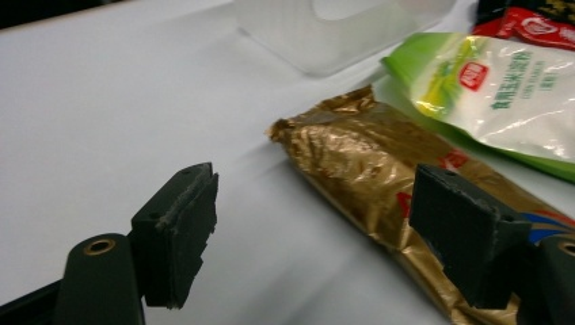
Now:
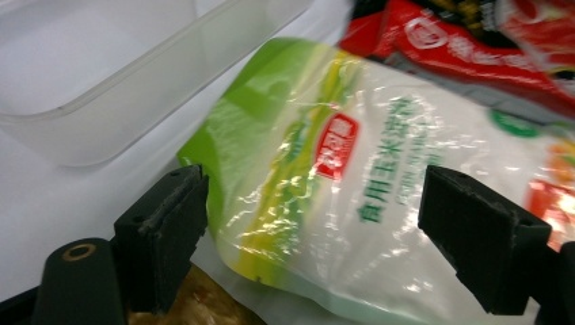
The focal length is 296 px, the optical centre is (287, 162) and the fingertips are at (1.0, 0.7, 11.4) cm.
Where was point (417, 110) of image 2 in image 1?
[534, 57]
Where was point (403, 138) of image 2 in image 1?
[523, 71]
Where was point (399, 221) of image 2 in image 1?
[524, 105]
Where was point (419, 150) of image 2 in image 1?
[538, 76]
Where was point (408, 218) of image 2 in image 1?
[532, 104]
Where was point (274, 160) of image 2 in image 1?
[433, 74]
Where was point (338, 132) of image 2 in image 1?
[473, 69]
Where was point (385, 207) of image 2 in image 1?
[512, 101]
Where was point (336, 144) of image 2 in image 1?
[473, 75]
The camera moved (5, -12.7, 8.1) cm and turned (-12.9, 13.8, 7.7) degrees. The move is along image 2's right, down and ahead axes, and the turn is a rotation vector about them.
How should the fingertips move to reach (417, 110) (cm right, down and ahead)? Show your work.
Match in image 1: (534, 57)
Lens distortion: small
Corrected for the turn = (534, 57) rotated by (12.9, -13.8, -7.7) degrees = (433, -30)
Parallax in y = -30 - 110 = -140 px
Pixels from centre = -30 - 162 = -192 px
Depth = (focal length × move down - pixels from centre × move ahead) / parallax = (296 × (-12.7) - (-192) × 8.1) / (-140) = (-3759.2 - (-1555.2)) / (-140) = -2204 / (-140) = 15.7 cm
Right of the camera = (x - centre x) × depth / focal length = (417 - 287) × 15.7 / 296 = 6.9 cm
Down from the camera = (y - centre y) × depth / focal length = (110 - 162) × 15.7 / 296 = -2.8 cm
Offset = (right, down, depth) - fingertips = (6.9, -2.8, 15.7) - (1.0, 0.7, 11.4) = (5.9, -3.5, 4.3) cm
If I closed now, would that point be between the fingertips? no
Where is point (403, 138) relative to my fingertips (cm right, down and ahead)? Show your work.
Match in image 1: (523, 71)
Lens distortion: small
Corrected for the turn = (523, 71) rotated by (12.9, -13.8, -7.7) degrees = (424, -15)
Parallax in y = -15 - 138 = -153 px
Pixels from centre = -15 - 162 = -177 px
Depth = (focal length × move down - pixels from centre × move ahead) / parallax = (296 × (-12.7) - (-177) × 8.1) / (-153) = (-3759.2 - (-1433.7)) / (-153) = -2325.5 / (-153) = 15.2 cm
Right of the camera = (x - centre x) × depth / focal length = (403 - 287) × 15.2 / 296 = 6.0 cm
Down from the camera = (y - centre y) × depth / focal length = (138 - 162) × 15.2 / 296 = -1.2 cm
Offset = (right, down, depth) - fingertips = (6.0, -1.2, 15.2) - (1.0, 0.7, 11.4) = (5.0, -1.9, 3.8) cm
If I closed now, would that point be between the fingertips? no
